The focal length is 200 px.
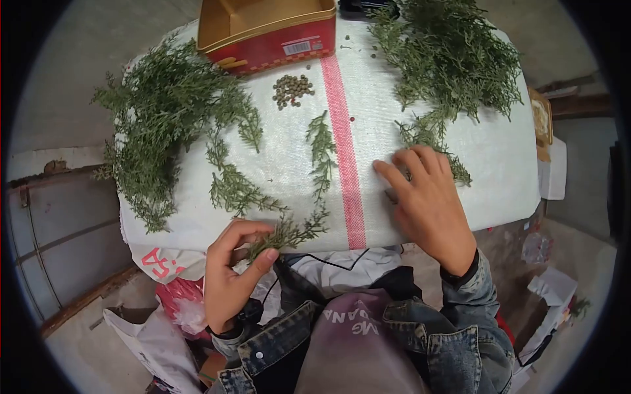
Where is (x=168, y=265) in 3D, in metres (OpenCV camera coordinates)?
(-0.637, 0.317, 0.669)

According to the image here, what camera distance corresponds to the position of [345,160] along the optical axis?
306 millimetres

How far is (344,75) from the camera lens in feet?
0.935

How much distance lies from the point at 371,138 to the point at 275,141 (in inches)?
5.91

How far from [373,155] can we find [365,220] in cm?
10.2

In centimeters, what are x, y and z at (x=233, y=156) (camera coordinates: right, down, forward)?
(-13.4, -6.0, 31.0)

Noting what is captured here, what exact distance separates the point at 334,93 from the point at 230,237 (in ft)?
0.837

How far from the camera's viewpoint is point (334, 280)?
15.69 inches

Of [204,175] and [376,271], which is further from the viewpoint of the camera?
[376,271]

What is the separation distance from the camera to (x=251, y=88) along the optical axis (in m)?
0.296

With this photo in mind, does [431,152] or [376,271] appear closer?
[431,152]

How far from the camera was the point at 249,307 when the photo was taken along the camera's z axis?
25.2 cm

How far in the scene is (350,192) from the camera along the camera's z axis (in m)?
0.312

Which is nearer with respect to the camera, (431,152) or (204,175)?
(431,152)

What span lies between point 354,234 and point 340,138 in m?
0.155

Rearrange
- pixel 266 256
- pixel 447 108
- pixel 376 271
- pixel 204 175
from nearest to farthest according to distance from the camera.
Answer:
pixel 266 256 → pixel 447 108 → pixel 204 175 → pixel 376 271

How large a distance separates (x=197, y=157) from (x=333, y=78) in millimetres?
272

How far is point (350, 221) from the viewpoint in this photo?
317 millimetres

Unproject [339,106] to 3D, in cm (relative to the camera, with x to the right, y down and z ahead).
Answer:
(3.8, -13.5, 29.4)

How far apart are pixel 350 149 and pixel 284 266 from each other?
0.984 feet

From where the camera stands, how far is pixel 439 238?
19.3cm

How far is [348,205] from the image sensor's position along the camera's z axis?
0.314m

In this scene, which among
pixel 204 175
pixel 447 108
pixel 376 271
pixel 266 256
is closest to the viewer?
pixel 266 256
